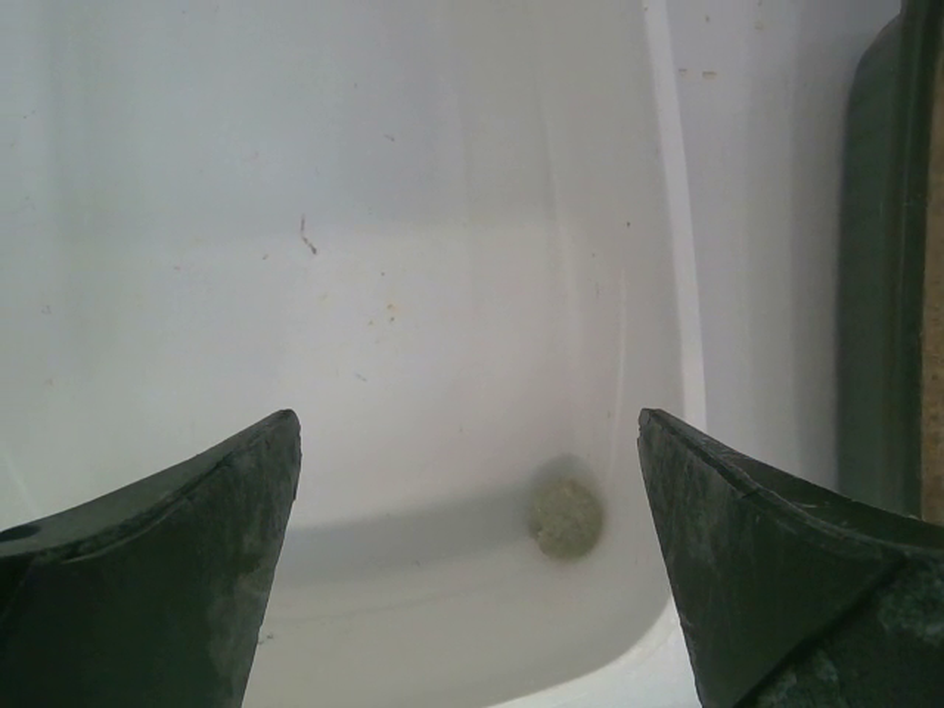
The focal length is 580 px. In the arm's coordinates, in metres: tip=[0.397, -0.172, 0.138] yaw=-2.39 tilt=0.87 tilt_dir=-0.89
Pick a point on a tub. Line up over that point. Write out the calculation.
Tub: at (385, 220)
Spot straight below the gripper: (449, 393)
Offset right in the image ~ -0.029 m
Offset up in the image ~ 0.080 m
Image right, in the arm's axes = (cos(yaw), sin(yaw)) = (cos(-2.39), sin(-2.39)) = (-0.731, -0.683)
Image up, in the arm's axes = (-sin(yaw), cos(yaw)) = (0.683, -0.731)
Move = offset right * image right + offset up * image up = -0.029 * (-0.731, -0.683) + 0.080 * (0.683, -0.731) = (0.076, -0.039) m
New position = tip + move = (0.397, -0.172) + (0.076, -0.039) = (0.473, -0.211) m
Length of the move = sqrt(0.076**2 + (-0.039)**2) = 0.085 m
Lined up already (within 0.02 m)? 0.085 >= 0.02, so no
